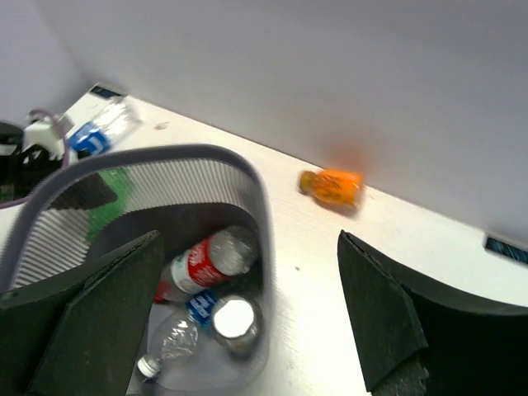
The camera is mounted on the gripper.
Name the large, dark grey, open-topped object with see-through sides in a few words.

A mesh bin

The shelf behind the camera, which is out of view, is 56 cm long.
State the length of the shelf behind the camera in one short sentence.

The shelf is 56 cm long.

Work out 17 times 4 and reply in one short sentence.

17 times 4 is 68.

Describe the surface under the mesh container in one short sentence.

It is a plain white tabletop.

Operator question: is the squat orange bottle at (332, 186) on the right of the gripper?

yes

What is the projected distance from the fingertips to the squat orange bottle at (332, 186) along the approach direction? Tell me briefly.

30.7 cm more.

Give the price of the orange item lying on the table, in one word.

Unknown

